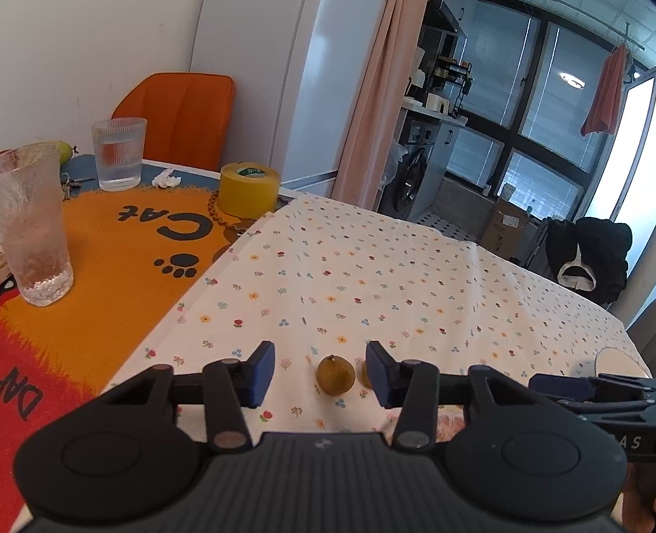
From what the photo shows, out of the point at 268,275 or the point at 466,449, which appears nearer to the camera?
the point at 466,449

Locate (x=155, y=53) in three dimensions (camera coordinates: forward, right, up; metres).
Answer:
(0.768, -0.585, 0.739)

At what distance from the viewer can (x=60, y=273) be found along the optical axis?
0.639ft

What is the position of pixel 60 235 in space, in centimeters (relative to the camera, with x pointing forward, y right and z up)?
(18.9, -22.2, 2.7)

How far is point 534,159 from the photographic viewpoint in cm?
211.5

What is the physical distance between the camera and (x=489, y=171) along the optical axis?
7.929 feet

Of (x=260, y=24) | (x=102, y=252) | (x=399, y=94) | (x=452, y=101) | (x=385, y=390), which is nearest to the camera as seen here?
(x=385, y=390)

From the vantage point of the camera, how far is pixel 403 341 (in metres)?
0.259

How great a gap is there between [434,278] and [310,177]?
0.744 metres

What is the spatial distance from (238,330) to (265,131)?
2.492ft

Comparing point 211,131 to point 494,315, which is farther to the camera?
point 211,131

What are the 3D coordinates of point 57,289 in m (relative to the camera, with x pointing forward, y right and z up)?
(0.192, -0.231, -0.018)

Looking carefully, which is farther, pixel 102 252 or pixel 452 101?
pixel 452 101

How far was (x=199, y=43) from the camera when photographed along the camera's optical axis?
0.827 m

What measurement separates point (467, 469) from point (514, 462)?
11 mm

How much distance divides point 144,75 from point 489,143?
257.5 centimetres

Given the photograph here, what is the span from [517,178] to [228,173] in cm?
269.7

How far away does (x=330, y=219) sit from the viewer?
0.419 metres

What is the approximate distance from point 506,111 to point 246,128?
7.744 ft

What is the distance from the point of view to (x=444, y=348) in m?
0.261

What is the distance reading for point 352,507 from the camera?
0.041m

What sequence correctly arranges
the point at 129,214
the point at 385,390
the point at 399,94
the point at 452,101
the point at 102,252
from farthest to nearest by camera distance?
the point at 452,101 → the point at 399,94 → the point at 129,214 → the point at 102,252 → the point at 385,390

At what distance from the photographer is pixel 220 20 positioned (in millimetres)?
753
